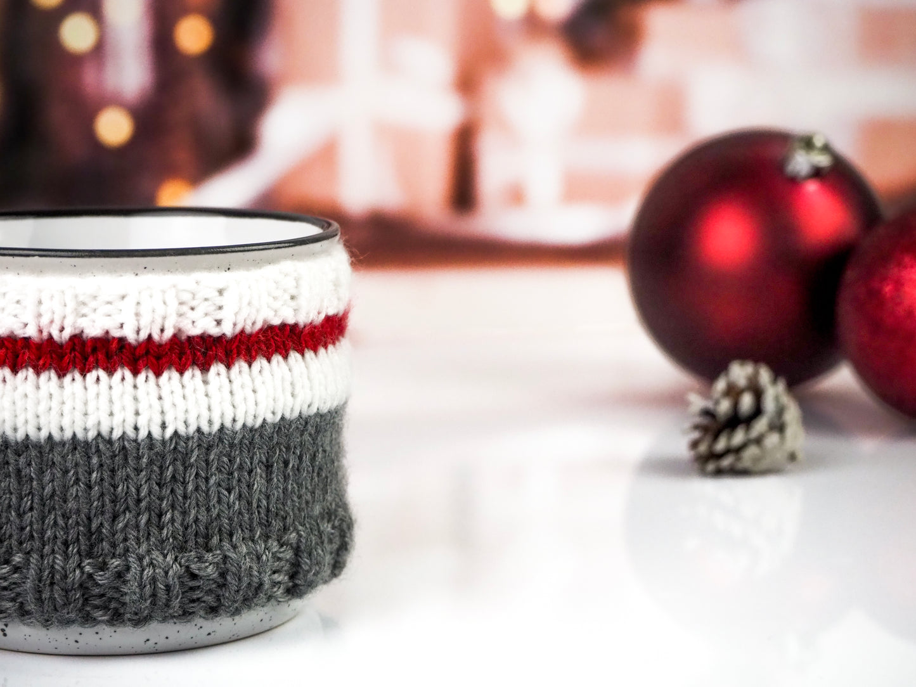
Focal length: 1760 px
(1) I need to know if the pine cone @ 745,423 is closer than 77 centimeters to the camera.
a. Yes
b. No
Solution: a
